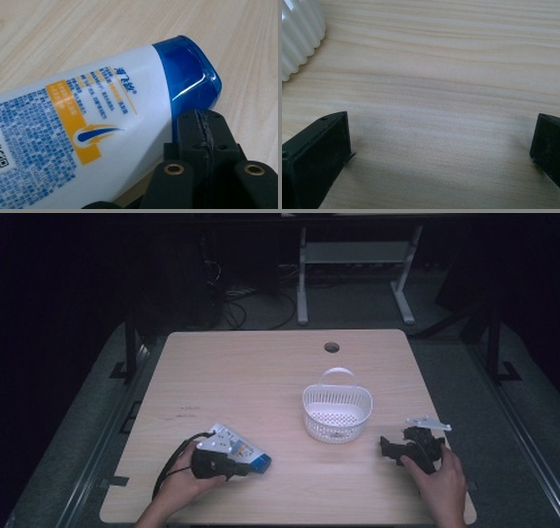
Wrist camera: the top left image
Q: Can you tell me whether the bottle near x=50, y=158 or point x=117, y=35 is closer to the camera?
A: The bottle near x=50, y=158
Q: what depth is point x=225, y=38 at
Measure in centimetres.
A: Around 17.0 cm
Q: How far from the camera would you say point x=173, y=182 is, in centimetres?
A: Around 6.3 cm
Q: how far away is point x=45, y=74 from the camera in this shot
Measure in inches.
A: Around 5.8 in
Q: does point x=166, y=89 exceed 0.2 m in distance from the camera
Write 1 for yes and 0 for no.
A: 0
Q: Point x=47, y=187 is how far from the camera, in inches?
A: Around 3.5 in
